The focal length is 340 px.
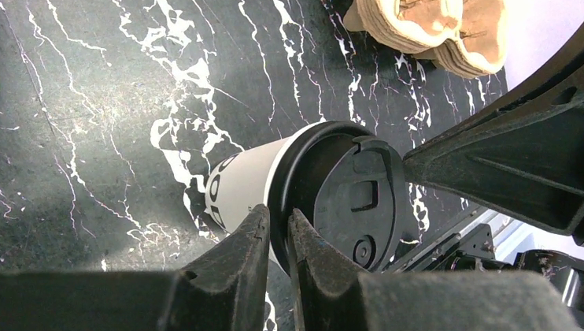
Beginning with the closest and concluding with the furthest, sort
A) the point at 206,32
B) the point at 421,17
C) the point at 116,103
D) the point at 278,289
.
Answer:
the point at 116,103 → the point at 206,32 → the point at 278,289 → the point at 421,17

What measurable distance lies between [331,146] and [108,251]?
6.35 inches

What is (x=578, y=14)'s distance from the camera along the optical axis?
1.603ft

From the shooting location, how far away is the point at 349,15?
0.333 meters

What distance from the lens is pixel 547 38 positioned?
52.0 cm

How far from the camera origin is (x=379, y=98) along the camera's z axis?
36.9cm

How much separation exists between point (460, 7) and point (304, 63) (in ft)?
0.554

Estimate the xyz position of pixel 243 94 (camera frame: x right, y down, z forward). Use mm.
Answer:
(-39, -57, 274)

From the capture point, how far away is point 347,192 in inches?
6.24

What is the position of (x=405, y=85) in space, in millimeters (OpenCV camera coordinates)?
(130, -91, 395)

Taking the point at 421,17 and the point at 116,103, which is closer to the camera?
the point at 116,103

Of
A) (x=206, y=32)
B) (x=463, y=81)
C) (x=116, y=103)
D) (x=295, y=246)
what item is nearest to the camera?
(x=295, y=246)

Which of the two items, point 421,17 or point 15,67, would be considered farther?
point 421,17

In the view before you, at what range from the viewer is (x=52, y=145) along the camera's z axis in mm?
199

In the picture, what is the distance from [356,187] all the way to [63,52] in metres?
0.192

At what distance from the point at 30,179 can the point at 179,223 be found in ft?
0.306

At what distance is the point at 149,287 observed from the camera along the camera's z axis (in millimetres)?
32

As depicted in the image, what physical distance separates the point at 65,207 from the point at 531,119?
249mm

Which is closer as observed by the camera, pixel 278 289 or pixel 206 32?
pixel 206 32

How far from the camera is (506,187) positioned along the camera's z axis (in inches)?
6.67

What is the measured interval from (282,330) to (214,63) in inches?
9.06

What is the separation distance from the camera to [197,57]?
9.93 inches

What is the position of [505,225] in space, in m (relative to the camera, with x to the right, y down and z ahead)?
(0.334, 0.094, 0.534)
